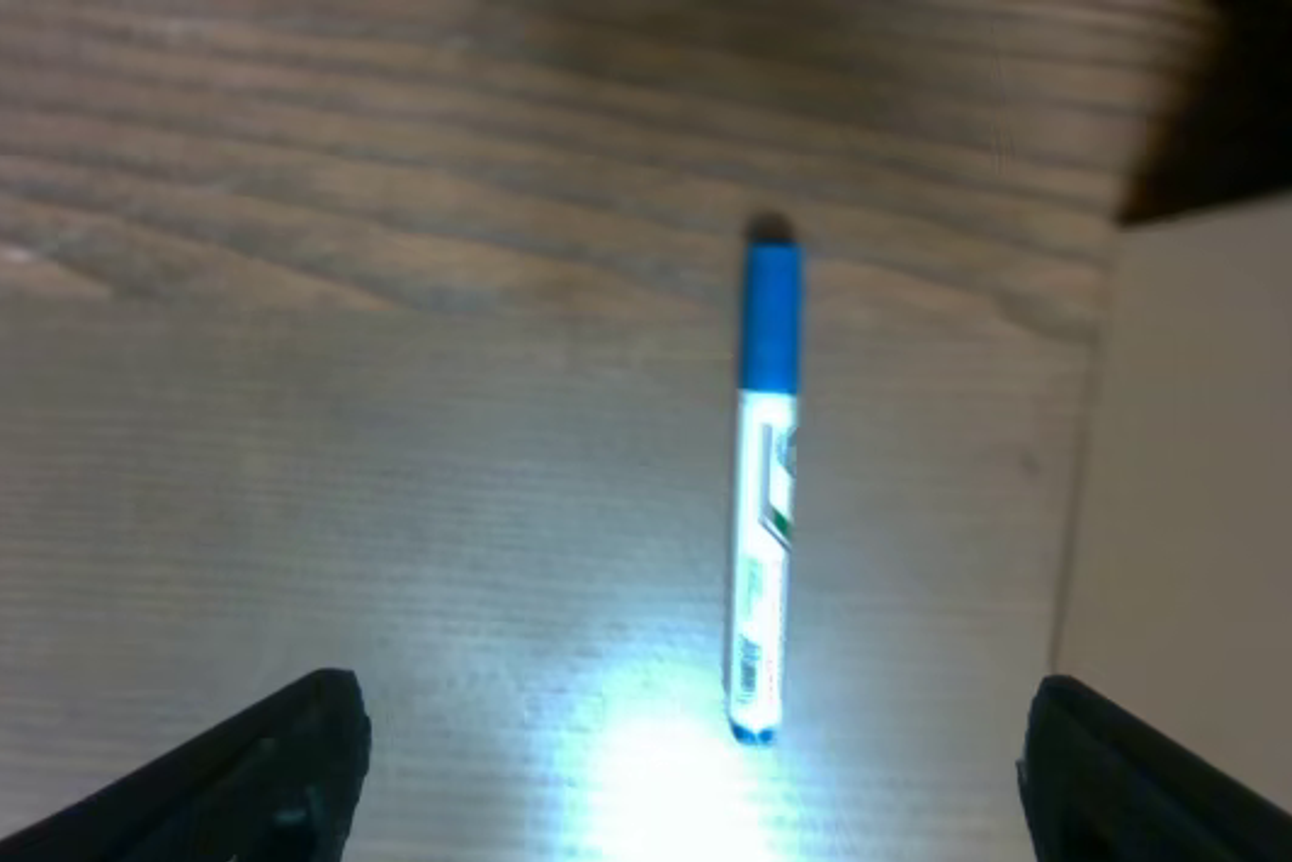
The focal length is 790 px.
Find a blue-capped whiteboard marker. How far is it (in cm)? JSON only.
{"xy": [773, 282], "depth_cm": 20.7}
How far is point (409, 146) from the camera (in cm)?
20.7
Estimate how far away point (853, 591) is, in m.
0.232
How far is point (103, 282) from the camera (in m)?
0.208
